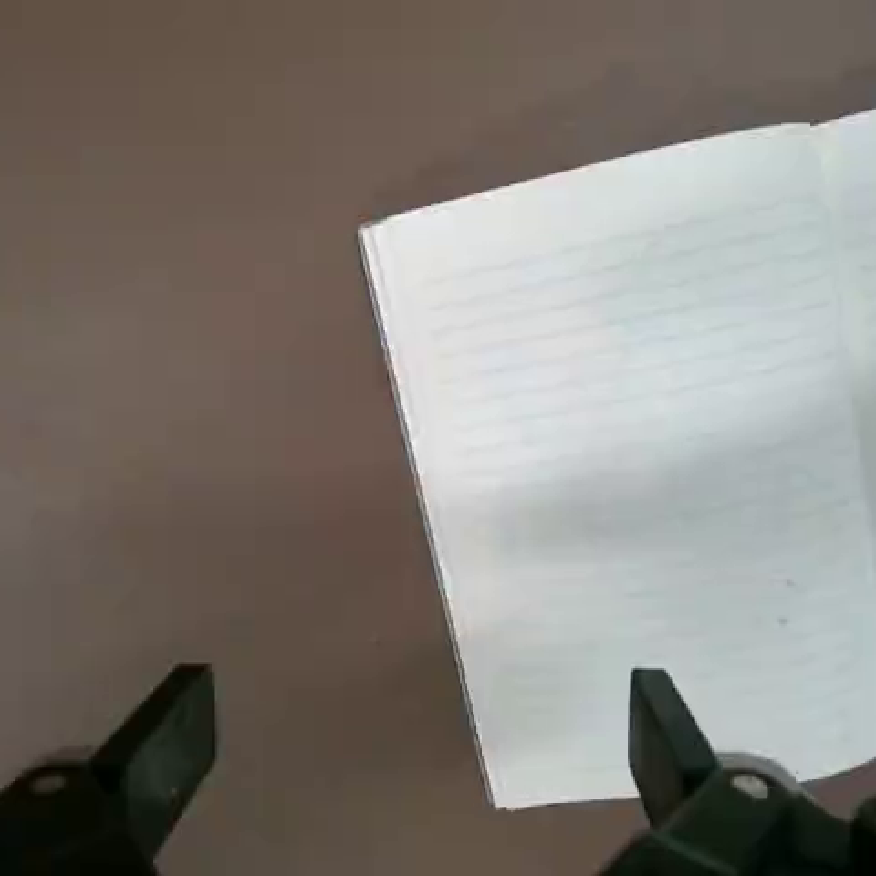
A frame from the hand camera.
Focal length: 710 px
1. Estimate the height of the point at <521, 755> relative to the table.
around 0.0 cm
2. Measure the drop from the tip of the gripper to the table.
around 9.0 cm
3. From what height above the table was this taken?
around 23.6 cm
